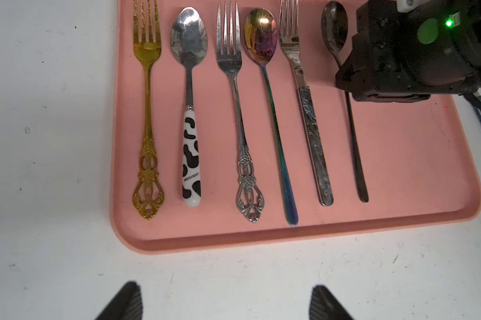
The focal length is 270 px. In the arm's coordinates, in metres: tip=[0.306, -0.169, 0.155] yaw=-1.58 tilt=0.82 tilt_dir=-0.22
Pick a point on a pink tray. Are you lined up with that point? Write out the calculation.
Pink tray: at (412, 163)
Where the gripper would land, going straight down: (190, 262)
Gap right in the image ≈ 0.240 m
Gap up in the image ≈ 0.092 m
Image right, in the arm's axes = (cos(yaw), sin(yaw)) = (cos(-1.58), sin(-1.58)) = (-0.009, -1.000)
Image up, in the arm's axes = (-sin(yaw), cos(yaw)) = (1.000, -0.009)
Move = gap right × image right + gap up × image up = 0.240 × (-0.009, -1.000) + 0.092 × (1.000, -0.009) = (0.090, -0.241) m
Target = tip + move = (0.306, -0.169) + (0.090, -0.241) = (0.396, -0.410) m
Length of the move = √(0.090² + (-0.241)²) = 0.257 m
Lined up (within 0.02 m)? 0.257 ≥ 0.02, so no
